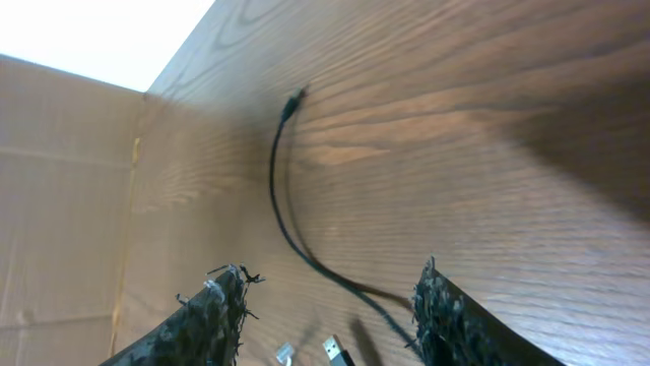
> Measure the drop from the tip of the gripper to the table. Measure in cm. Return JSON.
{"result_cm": 11.8}
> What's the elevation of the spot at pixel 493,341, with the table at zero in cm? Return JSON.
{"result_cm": 12.0}
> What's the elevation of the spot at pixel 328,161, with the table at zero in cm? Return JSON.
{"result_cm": 0.0}
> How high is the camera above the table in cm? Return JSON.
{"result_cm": 18.3}
